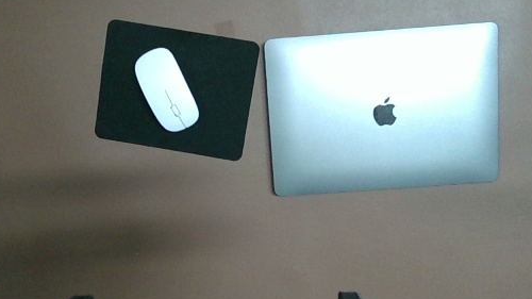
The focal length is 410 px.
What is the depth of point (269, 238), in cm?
58.1
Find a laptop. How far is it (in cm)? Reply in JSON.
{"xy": [375, 110], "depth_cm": 54.8}
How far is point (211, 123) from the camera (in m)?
0.56
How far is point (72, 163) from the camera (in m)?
0.58
